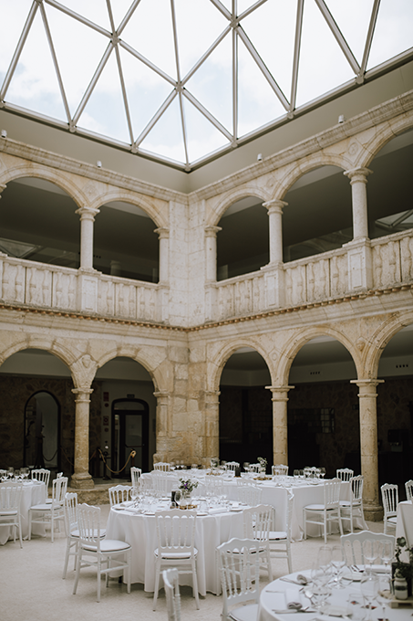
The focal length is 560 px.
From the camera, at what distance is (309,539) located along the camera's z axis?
7.84 m

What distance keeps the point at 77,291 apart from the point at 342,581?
27.5 ft

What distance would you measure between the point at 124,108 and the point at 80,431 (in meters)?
6.31

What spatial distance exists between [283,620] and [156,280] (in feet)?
43.0

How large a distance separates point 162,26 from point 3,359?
6662mm

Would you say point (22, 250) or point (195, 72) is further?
point (22, 250)

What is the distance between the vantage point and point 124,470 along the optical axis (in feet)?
49.4

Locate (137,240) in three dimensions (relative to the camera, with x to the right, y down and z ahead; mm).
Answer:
(-1815, -1827, 14562)

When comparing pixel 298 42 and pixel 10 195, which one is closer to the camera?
pixel 298 42

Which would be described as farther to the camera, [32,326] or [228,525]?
[32,326]

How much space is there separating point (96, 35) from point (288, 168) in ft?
13.9

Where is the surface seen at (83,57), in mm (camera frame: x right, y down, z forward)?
(-2226, -4558, 10055)

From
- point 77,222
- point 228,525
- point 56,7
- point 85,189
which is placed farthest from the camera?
point 77,222

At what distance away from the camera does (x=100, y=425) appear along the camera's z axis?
14.8 metres

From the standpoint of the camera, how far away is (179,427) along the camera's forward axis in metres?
11.9

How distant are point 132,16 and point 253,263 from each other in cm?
767

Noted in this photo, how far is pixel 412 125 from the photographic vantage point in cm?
875

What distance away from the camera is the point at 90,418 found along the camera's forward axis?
1454 cm

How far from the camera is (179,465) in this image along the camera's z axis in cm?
1124

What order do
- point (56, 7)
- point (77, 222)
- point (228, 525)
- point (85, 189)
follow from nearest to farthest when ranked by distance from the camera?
point (228, 525)
point (56, 7)
point (85, 189)
point (77, 222)

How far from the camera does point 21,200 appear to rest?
12.0 m

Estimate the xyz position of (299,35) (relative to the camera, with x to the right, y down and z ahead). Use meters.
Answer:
(1.56, -4.60, 9.31)

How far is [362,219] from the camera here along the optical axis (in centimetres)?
935
